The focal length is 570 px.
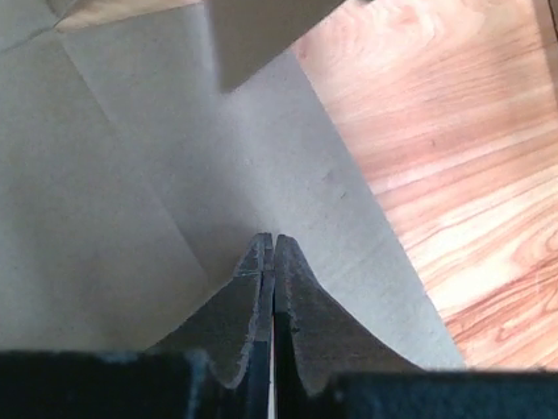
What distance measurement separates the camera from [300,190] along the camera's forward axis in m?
0.164

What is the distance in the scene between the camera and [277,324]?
0.093 m

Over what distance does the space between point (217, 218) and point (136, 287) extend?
2.8cm

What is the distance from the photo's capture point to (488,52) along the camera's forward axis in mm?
216

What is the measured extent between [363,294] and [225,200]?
5.3 centimetres

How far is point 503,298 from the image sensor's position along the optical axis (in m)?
0.205

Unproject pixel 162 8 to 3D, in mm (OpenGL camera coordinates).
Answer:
(-31, 53, -148)

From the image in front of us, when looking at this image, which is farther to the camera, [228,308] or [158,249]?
[158,249]

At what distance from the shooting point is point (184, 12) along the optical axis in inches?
5.92

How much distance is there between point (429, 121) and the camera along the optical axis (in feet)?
0.642

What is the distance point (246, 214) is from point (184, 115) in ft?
0.102

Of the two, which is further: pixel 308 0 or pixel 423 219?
pixel 423 219

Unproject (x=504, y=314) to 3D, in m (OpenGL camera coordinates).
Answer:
(0.081, -0.037, -0.205)

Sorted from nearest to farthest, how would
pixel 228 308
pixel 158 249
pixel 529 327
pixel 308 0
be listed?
pixel 228 308 < pixel 308 0 < pixel 158 249 < pixel 529 327

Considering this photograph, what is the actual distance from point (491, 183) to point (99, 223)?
0.142 meters

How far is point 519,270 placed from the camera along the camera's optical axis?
8.32 inches

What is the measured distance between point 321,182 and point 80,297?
7.4cm

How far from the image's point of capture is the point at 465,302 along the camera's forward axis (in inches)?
7.69

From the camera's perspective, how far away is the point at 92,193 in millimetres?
134

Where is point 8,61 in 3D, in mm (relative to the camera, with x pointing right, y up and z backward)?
(-62, 34, -127)

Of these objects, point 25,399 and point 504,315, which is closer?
point 25,399

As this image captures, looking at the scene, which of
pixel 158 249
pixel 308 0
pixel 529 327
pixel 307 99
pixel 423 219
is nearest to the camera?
pixel 308 0

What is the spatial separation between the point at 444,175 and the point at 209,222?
0.296 ft
